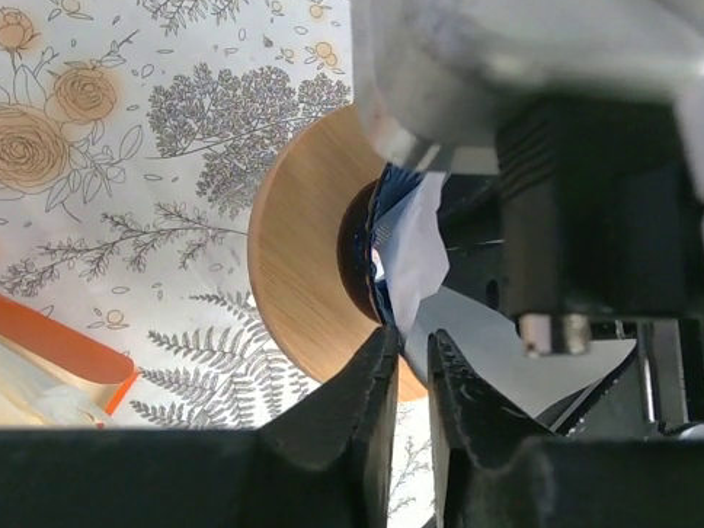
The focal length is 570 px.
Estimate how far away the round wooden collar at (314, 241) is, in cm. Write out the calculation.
Real span ≈ 9.1 cm
Opposite edges: (308, 373), (320, 119)
Span in the image = √((320 - 308)² + (373 - 119)²) = 254 px
Depth = focal length × real span / span in the image = 570 × 9.1 / 254 = 20.4 cm
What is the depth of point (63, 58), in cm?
28.0
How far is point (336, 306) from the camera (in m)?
0.209
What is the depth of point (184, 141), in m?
0.314
